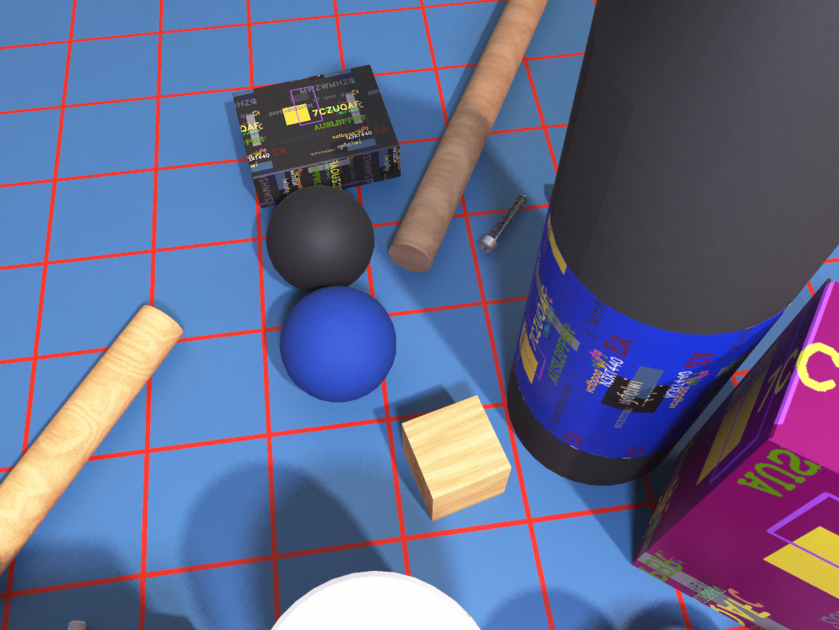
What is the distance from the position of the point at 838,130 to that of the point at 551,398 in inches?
6.93

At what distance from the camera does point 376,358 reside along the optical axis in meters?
0.36

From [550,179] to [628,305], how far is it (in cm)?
24.2

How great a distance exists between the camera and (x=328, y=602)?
8.68 inches

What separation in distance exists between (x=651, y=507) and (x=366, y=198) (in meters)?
0.23

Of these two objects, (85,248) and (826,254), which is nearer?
(826,254)

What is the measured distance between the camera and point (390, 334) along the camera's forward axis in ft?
1.23

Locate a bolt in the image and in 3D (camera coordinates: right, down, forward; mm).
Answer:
(501, 225), at (47, -50, 445)

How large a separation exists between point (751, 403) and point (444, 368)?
174 millimetres

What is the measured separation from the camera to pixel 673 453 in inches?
15.22

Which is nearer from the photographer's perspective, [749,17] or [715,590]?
[749,17]

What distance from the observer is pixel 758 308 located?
23.2 centimetres

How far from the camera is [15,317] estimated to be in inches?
16.72

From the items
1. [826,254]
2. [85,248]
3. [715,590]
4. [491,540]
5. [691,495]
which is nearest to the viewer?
[826,254]

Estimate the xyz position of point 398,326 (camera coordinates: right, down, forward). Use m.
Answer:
(-0.011, 0.006, 0.421)

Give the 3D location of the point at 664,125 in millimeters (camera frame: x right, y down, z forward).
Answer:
(57, -44, 182)

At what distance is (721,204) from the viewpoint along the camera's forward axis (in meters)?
0.19

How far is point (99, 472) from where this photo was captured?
38.2cm
